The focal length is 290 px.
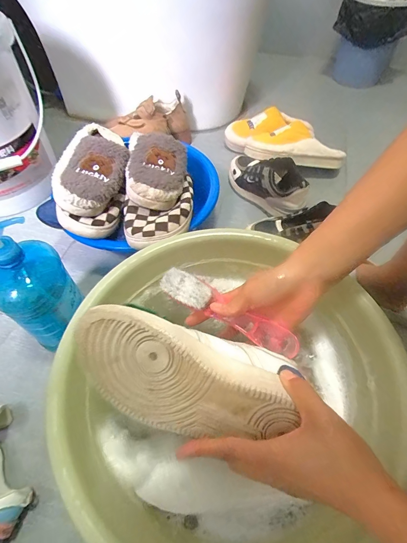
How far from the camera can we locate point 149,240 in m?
0.483

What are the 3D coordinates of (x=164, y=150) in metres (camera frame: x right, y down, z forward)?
(-0.071, -0.222, 0.540)

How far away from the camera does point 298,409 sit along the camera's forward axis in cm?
25.4

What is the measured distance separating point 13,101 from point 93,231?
1.070 feet

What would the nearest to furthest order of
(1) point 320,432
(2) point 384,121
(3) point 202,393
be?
(1) point 320,432
(3) point 202,393
(2) point 384,121

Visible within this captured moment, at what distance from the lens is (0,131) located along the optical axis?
578 mm

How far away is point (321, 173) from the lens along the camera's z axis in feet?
2.479

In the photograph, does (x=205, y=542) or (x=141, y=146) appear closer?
(x=205, y=542)

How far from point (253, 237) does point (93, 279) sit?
35.4 cm

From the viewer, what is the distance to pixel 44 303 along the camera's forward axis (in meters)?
0.425

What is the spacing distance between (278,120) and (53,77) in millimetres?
603

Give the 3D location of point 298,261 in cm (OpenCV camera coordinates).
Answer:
(10.2, -1.1, 31.8)

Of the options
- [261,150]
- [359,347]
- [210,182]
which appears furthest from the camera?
[261,150]

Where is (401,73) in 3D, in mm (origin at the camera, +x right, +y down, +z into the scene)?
(693, -693, 1030)

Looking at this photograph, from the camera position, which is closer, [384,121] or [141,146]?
[141,146]

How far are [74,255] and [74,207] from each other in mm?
169

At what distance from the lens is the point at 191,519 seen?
32.4cm

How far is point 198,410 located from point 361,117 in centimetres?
120.9

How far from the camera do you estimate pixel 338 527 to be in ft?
0.912

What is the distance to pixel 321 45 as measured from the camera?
46.57 inches

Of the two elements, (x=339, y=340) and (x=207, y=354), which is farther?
(x=339, y=340)

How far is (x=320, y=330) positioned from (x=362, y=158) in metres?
0.946

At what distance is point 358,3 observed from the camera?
34.58 inches
